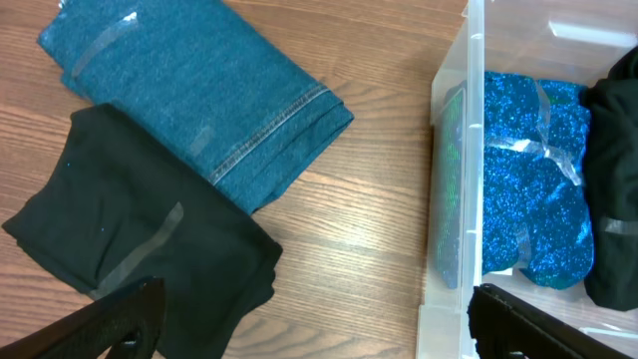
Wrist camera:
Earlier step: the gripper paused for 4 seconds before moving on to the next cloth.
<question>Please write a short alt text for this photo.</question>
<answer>Folded dark fabrics lie on a wood-grain surface beside a clear plastic bin holding more fabric, with black gripper tips at the lower edge.</answer>
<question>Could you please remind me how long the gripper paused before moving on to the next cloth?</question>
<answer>It paused for 4 seconds.</answer>
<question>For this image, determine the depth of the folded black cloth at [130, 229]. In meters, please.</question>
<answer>0.297 m</answer>
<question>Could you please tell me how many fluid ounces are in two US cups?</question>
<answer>16 US fluid ounces</answer>
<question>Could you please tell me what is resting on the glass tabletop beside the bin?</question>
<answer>The surface is brown with a wood grain rather than glass, and folded dark cloths are resting on it.</answer>
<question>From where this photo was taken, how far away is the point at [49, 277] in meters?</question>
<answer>0.322 m</answer>
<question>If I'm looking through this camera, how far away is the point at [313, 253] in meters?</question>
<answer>0.343 m</answer>
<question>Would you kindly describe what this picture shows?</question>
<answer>It shows a blue cloth and a black cloth folded on a wooden-looking surface, next to a translucent container with patterned blue and black fabric inside, seen from above a gripper.</answer>
